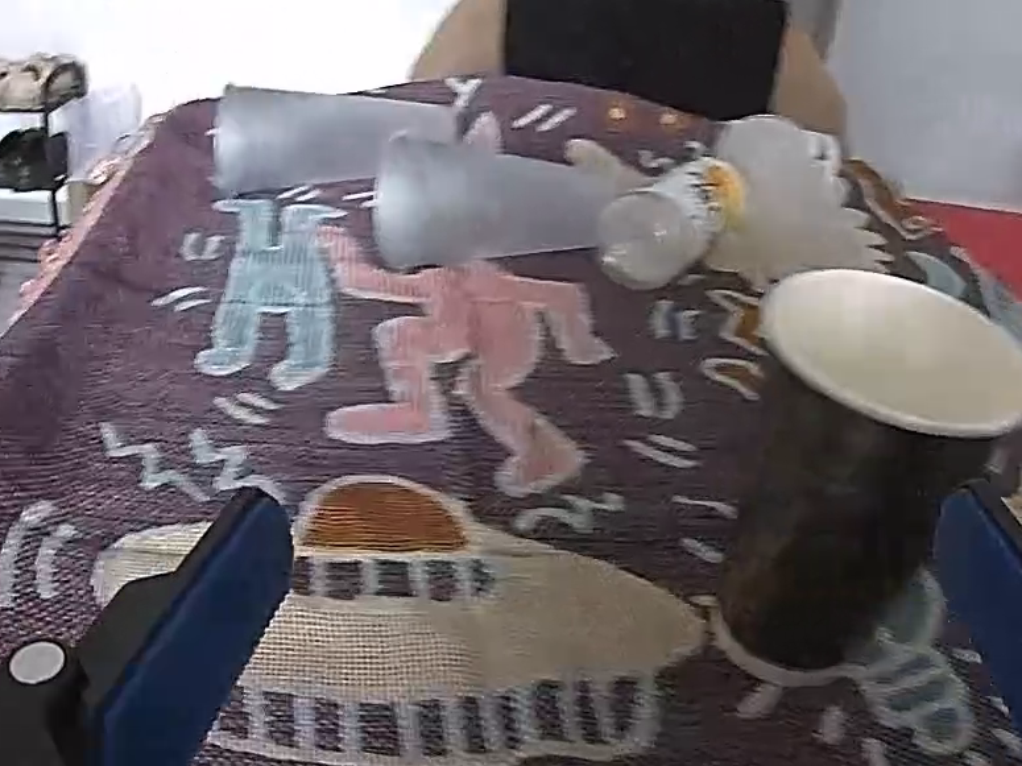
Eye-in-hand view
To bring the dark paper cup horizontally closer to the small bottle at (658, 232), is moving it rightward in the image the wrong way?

yes

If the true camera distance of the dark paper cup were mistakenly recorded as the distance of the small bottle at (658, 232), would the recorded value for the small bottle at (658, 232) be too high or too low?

too low

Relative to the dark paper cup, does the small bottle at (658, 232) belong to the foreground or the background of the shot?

the background

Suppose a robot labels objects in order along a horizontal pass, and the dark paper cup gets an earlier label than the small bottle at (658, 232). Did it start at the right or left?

right

